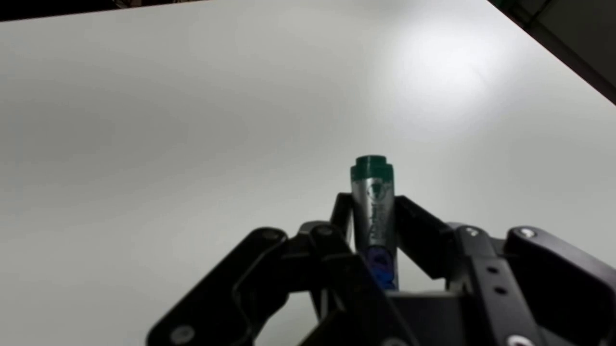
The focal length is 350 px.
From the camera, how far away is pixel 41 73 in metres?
0.287

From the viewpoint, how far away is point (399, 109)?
1.359ft

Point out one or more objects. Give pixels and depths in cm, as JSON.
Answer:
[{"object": "pen", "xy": [373, 192], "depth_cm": 15.4}]

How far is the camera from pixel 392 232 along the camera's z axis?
0.148 m

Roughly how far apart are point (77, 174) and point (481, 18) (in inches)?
26.85

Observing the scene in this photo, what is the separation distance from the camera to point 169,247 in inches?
9.63

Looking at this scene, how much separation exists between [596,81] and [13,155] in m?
3.194

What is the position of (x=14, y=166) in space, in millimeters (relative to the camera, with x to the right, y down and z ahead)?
(-202, -6, 242)

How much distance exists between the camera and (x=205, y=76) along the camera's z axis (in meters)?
0.344

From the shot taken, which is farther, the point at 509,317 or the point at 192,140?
the point at 192,140

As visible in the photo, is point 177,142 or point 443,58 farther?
point 443,58

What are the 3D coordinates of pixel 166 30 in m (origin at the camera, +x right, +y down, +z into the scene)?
(-0.147, -0.147, 0.361)

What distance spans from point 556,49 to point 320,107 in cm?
303.3

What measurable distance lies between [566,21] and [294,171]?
3.103 meters

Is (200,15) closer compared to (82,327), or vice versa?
(82,327)

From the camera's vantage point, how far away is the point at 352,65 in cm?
43.5

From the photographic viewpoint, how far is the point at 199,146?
11.76 inches

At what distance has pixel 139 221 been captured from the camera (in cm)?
24.8
